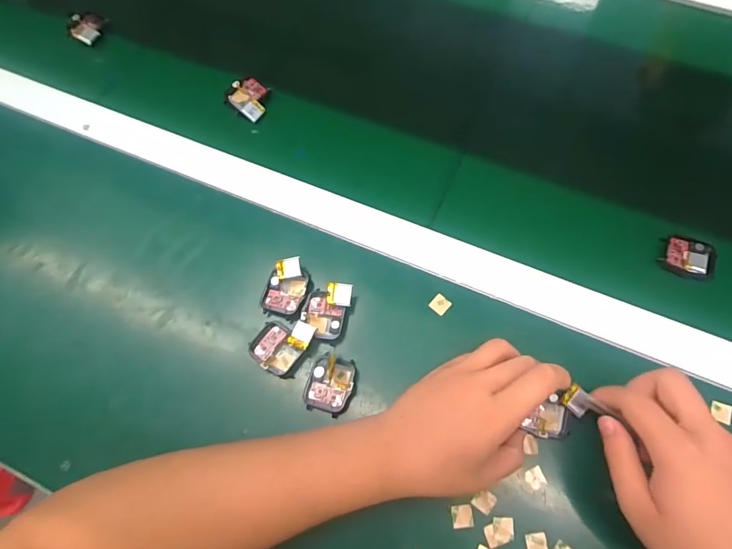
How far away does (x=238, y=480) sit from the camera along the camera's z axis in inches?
11.45

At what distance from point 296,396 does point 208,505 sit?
0.109 meters

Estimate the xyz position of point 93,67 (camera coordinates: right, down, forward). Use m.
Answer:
(-0.328, -0.250, 0.551)

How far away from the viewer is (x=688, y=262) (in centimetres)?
37.8

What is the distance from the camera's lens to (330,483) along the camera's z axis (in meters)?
0.291

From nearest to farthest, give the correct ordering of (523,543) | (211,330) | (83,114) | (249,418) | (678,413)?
(678,413), (523,543), (249,418), (211,330), (83,114)

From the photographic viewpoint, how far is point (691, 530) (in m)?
0.236

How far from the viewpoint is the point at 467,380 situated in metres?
0.306

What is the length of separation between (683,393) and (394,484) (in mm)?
200

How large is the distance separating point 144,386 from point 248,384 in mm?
99

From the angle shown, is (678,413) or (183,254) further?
(183,254)

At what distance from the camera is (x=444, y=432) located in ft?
0.946

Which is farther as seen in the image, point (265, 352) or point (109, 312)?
point (109, 312)

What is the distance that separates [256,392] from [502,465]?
0.675 ft

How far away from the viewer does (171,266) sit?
439mm

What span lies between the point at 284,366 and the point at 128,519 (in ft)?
0.480

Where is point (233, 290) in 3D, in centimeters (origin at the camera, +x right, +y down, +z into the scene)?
(-12.6, 1.6, 42.1)

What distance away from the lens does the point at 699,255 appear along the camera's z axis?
379 millimetres

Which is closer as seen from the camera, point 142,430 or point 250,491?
point 250,491

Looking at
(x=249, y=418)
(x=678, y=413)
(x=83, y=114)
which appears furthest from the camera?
(x=83, y=114)

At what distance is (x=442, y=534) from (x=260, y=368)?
197mm

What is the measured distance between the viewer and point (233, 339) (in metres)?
0.396

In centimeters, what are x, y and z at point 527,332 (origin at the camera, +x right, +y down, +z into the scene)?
(20.2, 7.4, 52.5)
